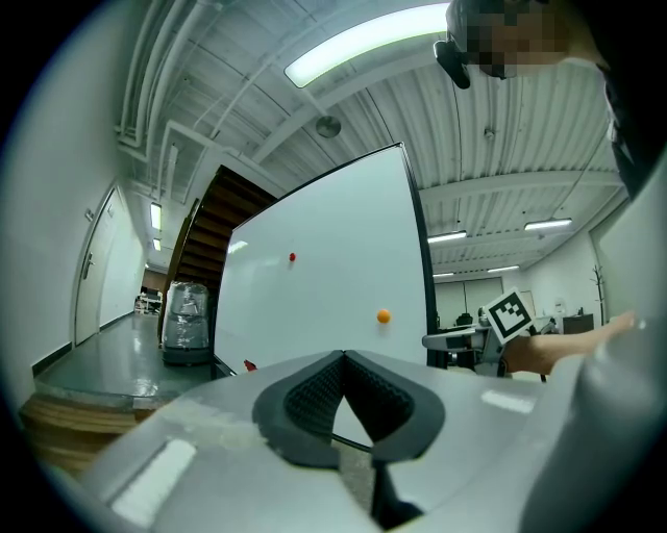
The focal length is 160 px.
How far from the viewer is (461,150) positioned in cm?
122.5

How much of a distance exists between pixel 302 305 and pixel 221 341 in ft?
2.352

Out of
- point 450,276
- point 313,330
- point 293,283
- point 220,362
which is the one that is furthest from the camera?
point 450,276

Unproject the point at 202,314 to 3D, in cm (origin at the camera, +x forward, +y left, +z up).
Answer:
(162.5, 171.2, -62.3)

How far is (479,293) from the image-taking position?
3.217m

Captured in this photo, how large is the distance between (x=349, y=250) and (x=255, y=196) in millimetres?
2071

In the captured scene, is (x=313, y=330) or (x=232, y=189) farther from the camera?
(x=232, y=189)

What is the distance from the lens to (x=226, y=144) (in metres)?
1.257

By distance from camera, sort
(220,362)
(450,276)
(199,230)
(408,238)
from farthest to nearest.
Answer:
(450,276) → (199,230) → (220,362) → (408,238)

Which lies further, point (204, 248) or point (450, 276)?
point (450, 276)

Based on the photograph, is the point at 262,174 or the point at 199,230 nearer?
the point at 262,174

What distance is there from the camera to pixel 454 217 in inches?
87.65

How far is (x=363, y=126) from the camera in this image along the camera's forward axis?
3.944 feet

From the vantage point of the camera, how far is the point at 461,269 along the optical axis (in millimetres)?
3244

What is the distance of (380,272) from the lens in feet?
1.199

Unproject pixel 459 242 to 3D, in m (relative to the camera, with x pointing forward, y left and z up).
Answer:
(2.684, -2.469, 0.495)

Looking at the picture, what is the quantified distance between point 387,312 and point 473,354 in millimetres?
187

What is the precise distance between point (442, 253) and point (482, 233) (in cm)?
93.4

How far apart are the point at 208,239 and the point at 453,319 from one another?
17.509ft

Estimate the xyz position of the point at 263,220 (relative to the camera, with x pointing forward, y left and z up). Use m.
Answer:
(0.768, 0.383, 0.245)

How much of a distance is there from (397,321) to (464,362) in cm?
15.3

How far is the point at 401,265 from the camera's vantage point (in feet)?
1.118

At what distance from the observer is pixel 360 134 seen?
1287mm
